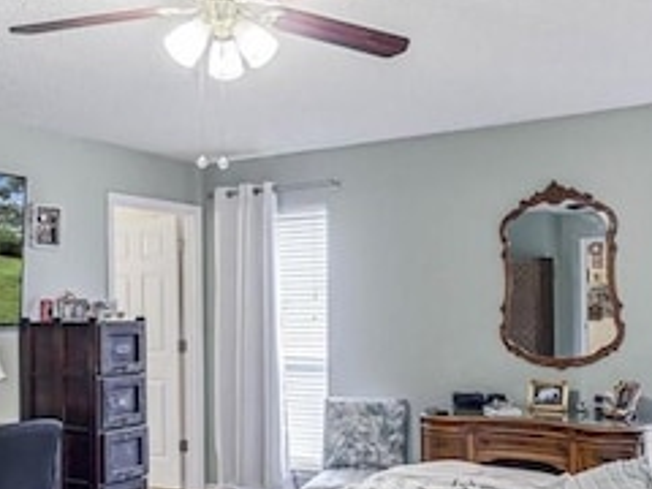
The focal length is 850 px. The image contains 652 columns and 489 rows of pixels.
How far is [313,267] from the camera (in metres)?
6.00

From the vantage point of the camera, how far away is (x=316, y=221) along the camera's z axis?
19.7 ft

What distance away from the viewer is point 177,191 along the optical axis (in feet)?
20.7

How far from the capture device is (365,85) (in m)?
4.40

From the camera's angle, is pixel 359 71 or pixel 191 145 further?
pixel 191 145

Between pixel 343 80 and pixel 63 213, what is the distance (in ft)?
7.17

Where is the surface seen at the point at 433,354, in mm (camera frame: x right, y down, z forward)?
(703, 729, 5445)

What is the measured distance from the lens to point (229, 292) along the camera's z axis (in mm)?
6136

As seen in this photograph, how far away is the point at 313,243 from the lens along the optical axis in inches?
237

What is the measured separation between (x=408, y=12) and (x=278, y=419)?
3.36 m

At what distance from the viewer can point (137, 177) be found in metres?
5.98

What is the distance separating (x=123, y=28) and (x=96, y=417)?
231 cm

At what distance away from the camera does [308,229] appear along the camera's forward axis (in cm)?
604

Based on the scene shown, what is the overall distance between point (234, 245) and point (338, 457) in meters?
1.73

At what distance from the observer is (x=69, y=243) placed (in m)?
5.48

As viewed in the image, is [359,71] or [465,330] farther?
[465,330]

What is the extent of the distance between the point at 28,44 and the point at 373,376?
304cm

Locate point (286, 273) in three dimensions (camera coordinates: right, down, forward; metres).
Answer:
(-0.28, 0.22, 6.11)

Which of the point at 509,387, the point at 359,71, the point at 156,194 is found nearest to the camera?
the point at 359,71

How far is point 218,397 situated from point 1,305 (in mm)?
1810

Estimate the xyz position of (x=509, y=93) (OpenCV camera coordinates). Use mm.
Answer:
(969, -774, 4553)

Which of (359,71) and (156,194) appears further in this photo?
(156,194)

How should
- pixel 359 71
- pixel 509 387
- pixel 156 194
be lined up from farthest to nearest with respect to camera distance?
pixel 156 194, pixel 509 387, pixel 359 71
